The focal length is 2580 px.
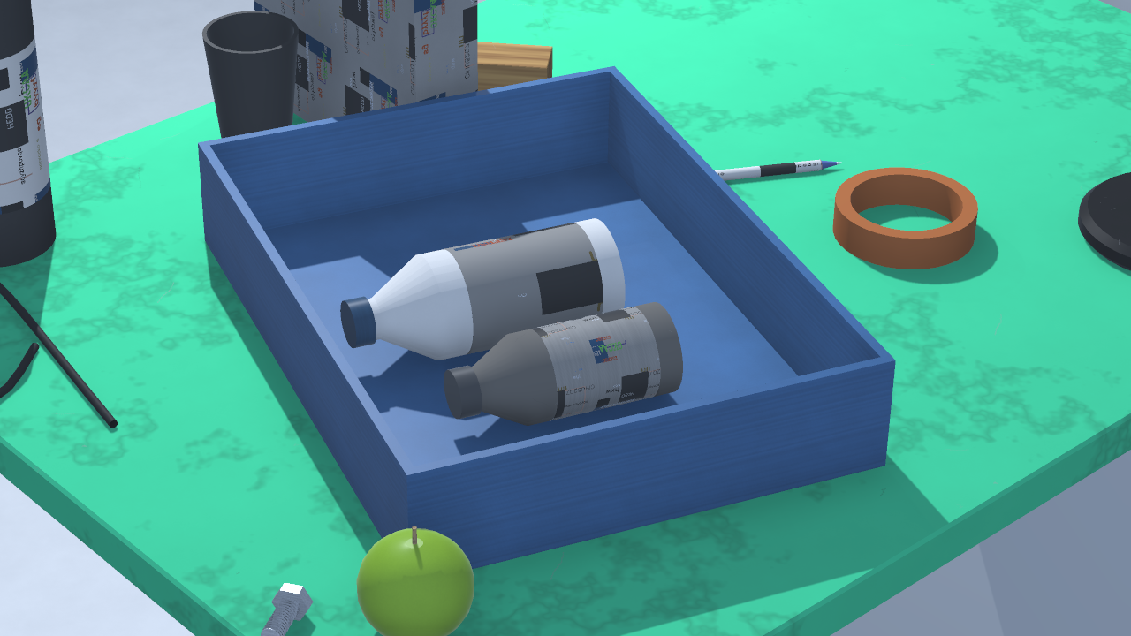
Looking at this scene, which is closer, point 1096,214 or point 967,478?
point 967,478

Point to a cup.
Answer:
(252,70)

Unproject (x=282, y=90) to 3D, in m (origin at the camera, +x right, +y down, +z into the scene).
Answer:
(-0.196, -0.158, 1.789)

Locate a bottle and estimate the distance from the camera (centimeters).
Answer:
(491, 291), 158.3 centimeters

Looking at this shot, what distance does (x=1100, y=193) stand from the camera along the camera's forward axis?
5.814ft

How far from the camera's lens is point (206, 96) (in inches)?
146.65

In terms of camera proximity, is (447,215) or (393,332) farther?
(447,215)

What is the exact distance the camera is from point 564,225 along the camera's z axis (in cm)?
162.8

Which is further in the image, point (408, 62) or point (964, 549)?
point (408, 62)

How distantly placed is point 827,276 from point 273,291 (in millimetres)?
374

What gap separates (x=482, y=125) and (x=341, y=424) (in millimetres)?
344

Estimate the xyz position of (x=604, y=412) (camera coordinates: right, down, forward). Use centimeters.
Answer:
(2.4, 5.8, 156.9)

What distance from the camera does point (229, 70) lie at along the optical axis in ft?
5.807

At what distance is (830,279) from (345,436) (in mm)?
381

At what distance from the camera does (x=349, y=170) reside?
5.739ft

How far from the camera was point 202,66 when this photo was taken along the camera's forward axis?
380.4cm

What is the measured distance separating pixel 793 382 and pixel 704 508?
3.56 inches

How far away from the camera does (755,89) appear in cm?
193.4

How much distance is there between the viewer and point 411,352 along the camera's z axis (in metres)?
1.622
